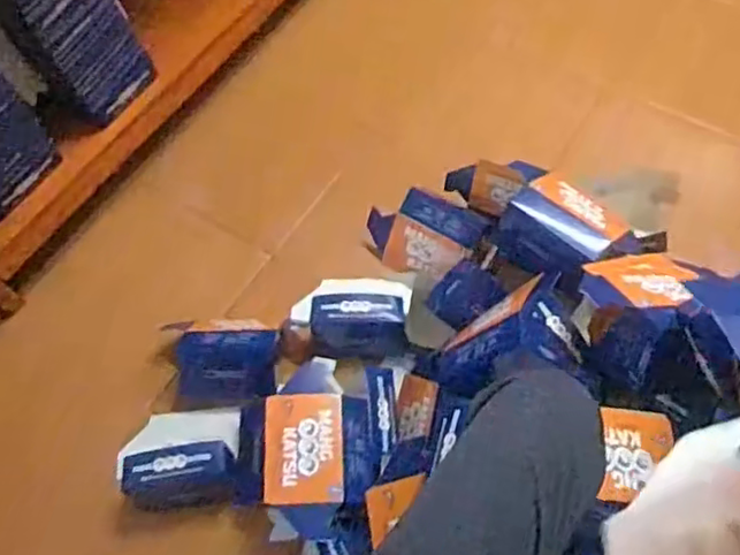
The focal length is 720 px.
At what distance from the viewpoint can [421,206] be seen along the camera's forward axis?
144.2cm

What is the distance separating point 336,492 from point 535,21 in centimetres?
132.5

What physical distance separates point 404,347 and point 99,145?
769mm

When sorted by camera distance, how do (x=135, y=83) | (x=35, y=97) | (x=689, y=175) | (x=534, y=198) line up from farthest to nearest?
(x=689, y=175) → (x=135, y=83) → (x=35, y=97) → (x=534, y=198)

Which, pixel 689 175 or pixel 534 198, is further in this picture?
pixel 689 175

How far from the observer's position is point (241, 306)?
1.617 metres

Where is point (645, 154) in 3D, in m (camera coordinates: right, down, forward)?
(0.660, -0.294, 1.715)

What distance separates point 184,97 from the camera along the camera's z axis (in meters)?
1.621

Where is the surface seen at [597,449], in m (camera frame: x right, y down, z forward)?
(0.222, 0.168, 0.697)

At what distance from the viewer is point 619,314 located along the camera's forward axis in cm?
108.6

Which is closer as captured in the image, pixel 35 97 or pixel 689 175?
pixel 35 97

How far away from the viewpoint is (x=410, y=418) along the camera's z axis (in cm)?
125.9

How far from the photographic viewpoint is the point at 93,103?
148.2 cm

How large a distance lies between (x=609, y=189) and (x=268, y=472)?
2.819 feet

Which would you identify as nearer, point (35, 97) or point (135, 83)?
point (35, 97)

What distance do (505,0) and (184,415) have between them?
131.1 centimetres

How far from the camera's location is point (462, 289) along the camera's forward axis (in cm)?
129.3

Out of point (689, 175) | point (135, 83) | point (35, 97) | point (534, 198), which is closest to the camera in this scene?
point (534, 198)

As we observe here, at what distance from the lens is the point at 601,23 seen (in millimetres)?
1864

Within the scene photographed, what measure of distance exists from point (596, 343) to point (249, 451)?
63.0 cm

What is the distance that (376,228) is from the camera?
1.475 metres

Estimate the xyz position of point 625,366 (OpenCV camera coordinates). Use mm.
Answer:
(384, 134, 1073)

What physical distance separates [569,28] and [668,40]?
0.250 metres
